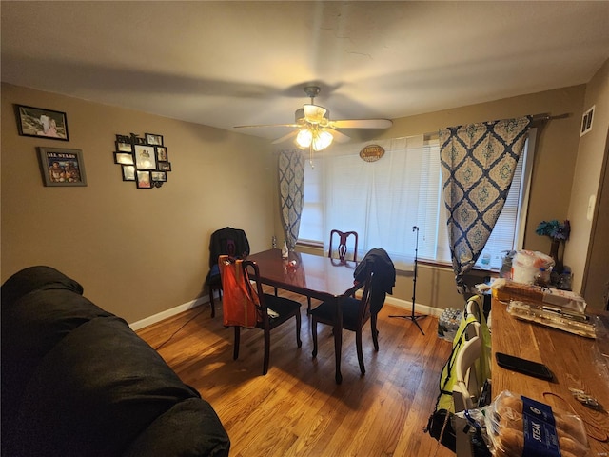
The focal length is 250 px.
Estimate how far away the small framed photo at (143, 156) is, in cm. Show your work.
Opposite edges: (145, 145), (145, 170)
True size: about 25.9 cm
Apparent size = 170 - 145 = 25 px
Distance = focal length * true size / apparent size = 250 * 25.9 / 25 = 259.0 cm
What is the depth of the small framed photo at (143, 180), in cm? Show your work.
Opposite edges: (143, 170), (143, 188)
True size: about 18.7 cm
Apparent size = 188 - 170 = 18 px
Distance = focal length * true size / apparent size = 250 * 18.7 / 18 = 259.7 cm
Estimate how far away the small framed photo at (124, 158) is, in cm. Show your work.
Opposite edges: (114, 158), (133, 159)
True size: about 18.7 cm
Apparent size = sqrt((133 - 114)^2 + (159 - 158)^2) = 19 px
Distance = focal length * true size / apparent size = 250 * 18.7 / 19 = 246.1 cm
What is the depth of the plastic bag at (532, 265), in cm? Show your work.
Opposite edges: (511, 267), (553, 267)
True size: about 30.4 cm
Apparent size = 553 - 511 = 42 px
Distance = focal length * true size / apparent size = 250 * 30.4 / 42 = 181.0 cm
